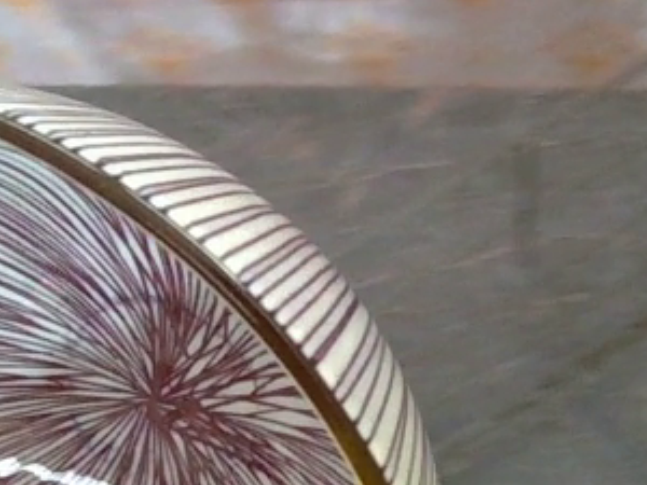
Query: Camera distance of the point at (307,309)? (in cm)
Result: 7.6 cm.
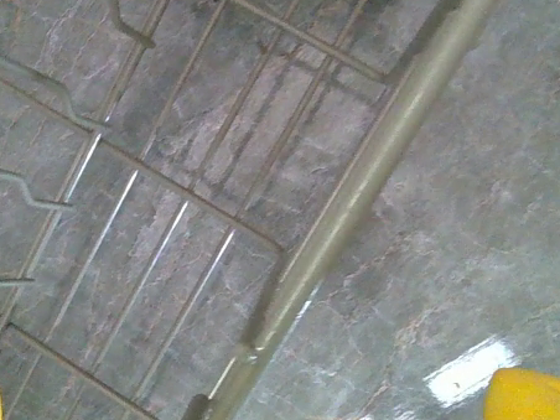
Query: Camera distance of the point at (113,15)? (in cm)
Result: 25.7 cm.
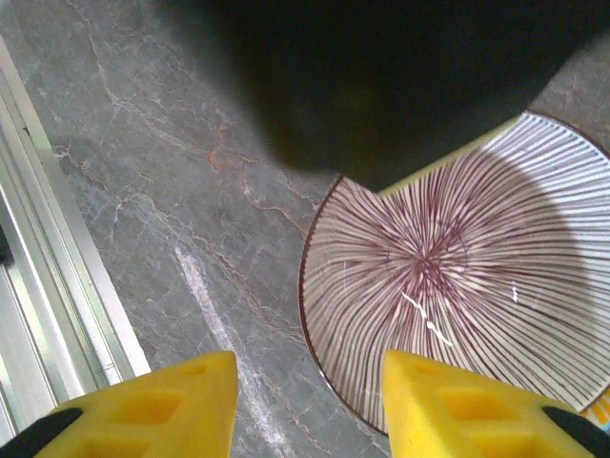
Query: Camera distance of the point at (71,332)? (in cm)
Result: 21.1 cm.
